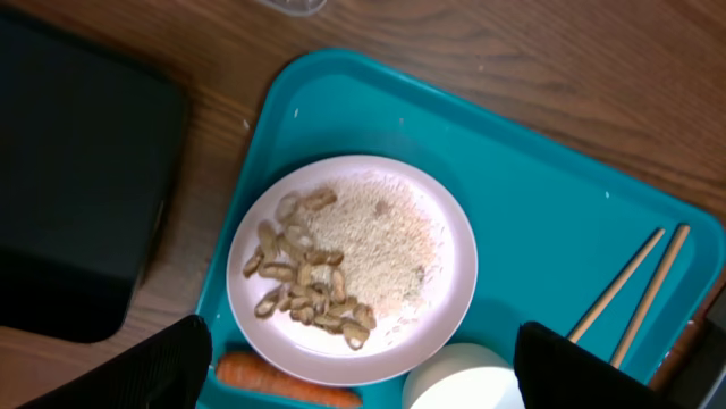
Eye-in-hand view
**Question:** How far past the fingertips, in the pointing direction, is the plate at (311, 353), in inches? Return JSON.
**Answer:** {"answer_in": 5.6}

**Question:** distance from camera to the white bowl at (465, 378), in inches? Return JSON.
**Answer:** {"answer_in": 10.9}

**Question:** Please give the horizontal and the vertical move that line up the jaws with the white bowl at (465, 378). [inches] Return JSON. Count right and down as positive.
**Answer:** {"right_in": 3.1, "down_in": 6.6}

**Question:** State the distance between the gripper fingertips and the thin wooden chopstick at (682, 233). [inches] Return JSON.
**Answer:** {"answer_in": 14.1}

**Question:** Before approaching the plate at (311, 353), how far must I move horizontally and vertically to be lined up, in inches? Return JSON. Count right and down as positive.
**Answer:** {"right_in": -1.7, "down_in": 6.6}

